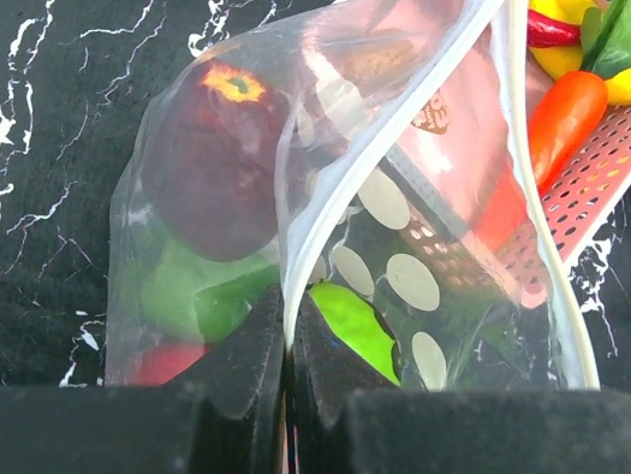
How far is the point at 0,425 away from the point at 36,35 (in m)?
0.34

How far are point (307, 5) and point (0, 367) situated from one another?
0.31 metres

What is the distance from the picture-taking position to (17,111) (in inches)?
11.72

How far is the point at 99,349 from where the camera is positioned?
29.7 cm

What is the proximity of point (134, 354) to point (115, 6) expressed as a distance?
21.8cm

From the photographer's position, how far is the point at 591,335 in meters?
0.42

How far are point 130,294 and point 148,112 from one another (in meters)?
0.12

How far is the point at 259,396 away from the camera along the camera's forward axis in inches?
2.93

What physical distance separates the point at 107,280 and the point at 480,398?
302mm

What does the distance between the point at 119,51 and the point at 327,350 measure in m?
0.29

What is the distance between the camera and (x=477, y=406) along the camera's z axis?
33 millimetres

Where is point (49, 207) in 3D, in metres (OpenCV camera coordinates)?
(-0.156, -0.017, 0.298)

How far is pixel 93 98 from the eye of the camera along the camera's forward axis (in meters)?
0.31

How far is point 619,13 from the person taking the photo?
0.37m

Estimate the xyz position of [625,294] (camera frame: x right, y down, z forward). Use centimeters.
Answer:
(26.1, 4.8, 44.3)

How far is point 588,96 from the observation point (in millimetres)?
384

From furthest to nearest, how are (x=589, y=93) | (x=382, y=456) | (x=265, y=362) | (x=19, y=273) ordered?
(x=589, y=93)
(x=19, y=273)
(x=265, y=362)
(x=382, y=456)

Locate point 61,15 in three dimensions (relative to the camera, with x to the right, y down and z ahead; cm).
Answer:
(-15.7, -13.7, 31.3)

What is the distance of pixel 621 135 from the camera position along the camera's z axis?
0.39m

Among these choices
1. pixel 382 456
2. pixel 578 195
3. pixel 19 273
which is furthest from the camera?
pixel 578 195

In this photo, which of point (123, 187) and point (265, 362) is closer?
point (265, 362)

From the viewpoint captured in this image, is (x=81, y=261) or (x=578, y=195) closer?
(x=81, y=261)

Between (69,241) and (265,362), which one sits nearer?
(265,362)
